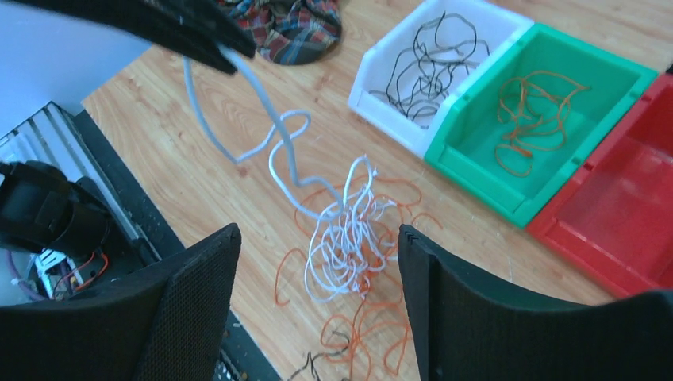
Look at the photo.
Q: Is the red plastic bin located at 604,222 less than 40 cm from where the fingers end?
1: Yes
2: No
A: 1: Yes
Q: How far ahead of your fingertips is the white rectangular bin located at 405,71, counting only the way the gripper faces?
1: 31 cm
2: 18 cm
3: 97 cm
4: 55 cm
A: 1: 31 cm
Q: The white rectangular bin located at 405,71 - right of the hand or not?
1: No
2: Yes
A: 2: Yes
